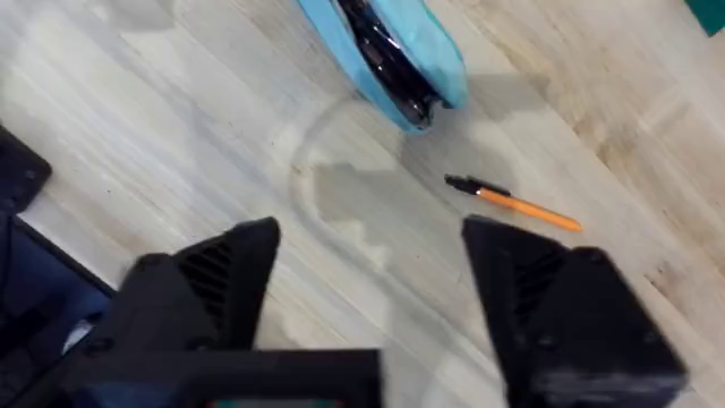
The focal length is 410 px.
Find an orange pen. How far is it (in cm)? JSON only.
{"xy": [469, 185], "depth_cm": 40.3}
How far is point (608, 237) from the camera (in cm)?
42.0
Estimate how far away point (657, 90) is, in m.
0.38
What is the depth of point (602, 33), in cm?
36.9
